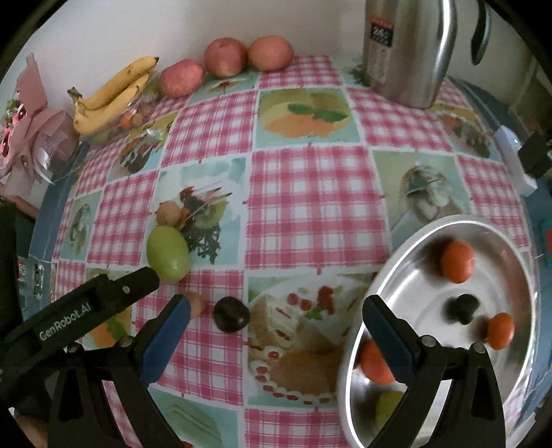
What's the range from the camera to the point at (178,150)?
Answer: The point at (178,150) sits 9.2 inches from the camera.
Camera-to-point at (200,124) range?
Answer: The camera sees the point at (200,124) at a depth of 9.5 inches.
What's the spatial distance between the point at (200,124) and the point at (211,407)?
Answer: Straight-line distance, the point at (200,124) to the point at (211,407): 12.8 inches.
